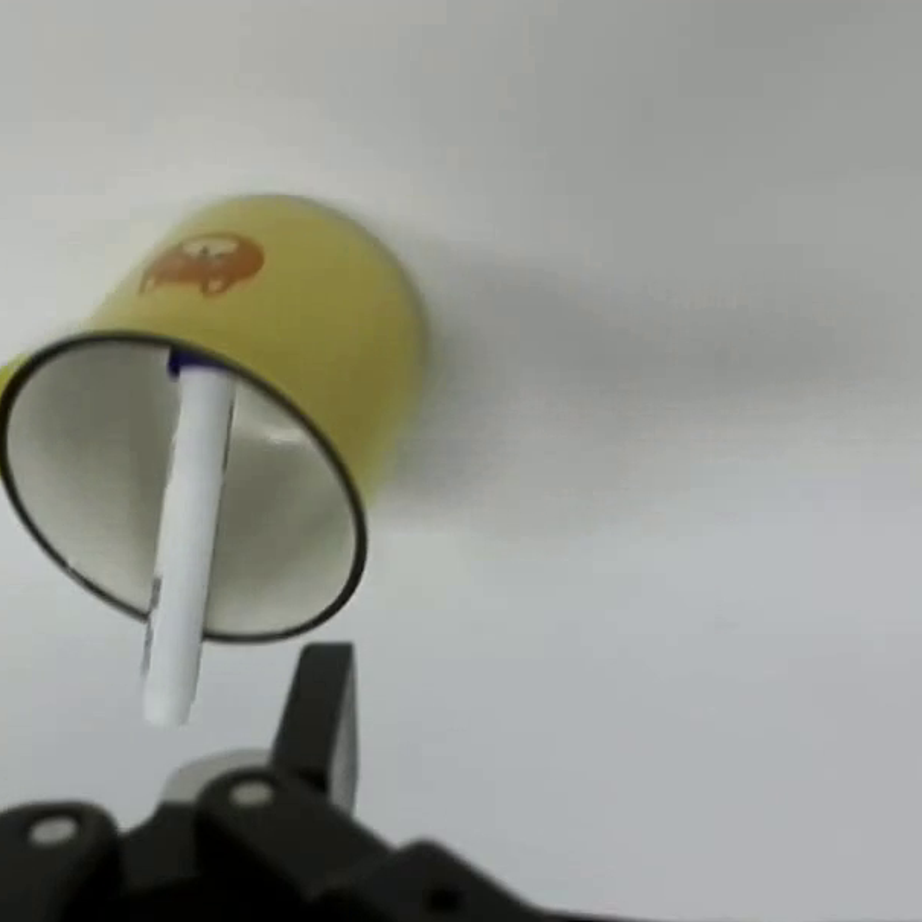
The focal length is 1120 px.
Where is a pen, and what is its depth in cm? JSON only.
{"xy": [188, 525], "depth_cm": 26.3}
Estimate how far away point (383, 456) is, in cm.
30.0
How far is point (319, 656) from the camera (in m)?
0.151
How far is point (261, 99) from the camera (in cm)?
29.3
